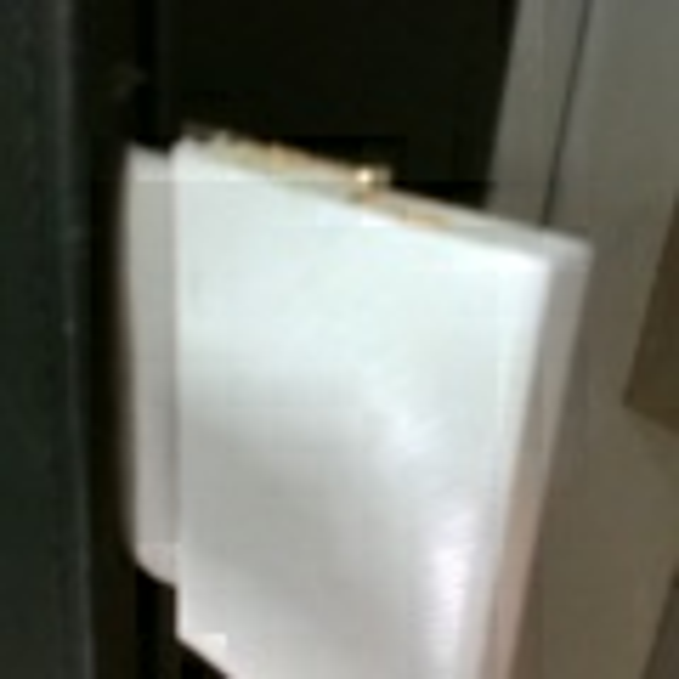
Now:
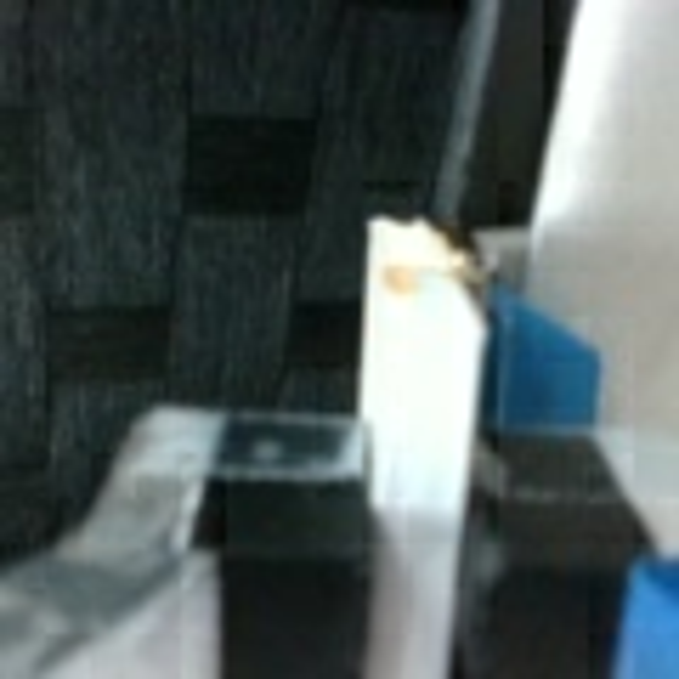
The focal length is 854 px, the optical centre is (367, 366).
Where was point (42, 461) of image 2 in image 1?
out of view
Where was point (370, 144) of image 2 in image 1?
out of view
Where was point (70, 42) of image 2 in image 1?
out of view
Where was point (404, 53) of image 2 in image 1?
out of view
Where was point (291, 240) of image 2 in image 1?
out of view
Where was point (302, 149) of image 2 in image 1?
out of view
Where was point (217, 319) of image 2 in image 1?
out of view
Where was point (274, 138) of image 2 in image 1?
out of view
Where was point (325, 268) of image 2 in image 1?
out of view
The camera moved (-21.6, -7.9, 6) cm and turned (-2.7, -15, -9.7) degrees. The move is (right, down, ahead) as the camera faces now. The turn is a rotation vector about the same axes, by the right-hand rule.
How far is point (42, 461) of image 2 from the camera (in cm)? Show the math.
Same point in image 1: out of view, so can't triangulate
Depth by eye ≈ 28.4 cm
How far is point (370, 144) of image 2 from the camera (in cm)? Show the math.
Same point in image 1: out of view, so can't triangulate
Depth by eye ≈ 24.5 cm
